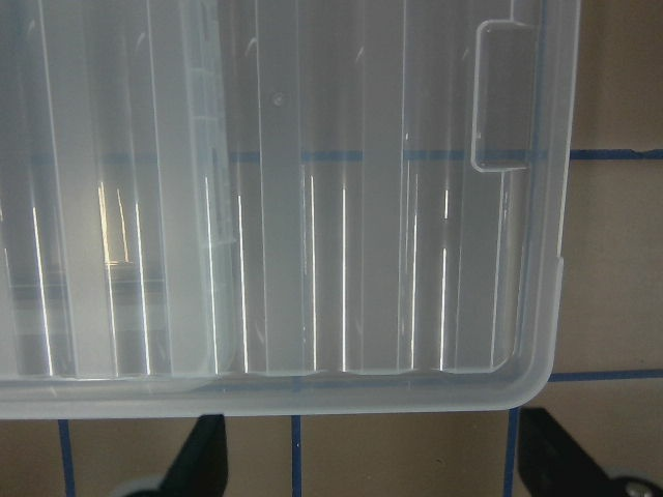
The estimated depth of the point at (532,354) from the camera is 31 cm.
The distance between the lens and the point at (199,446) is 12 cm.
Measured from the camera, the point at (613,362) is 53 cm away.
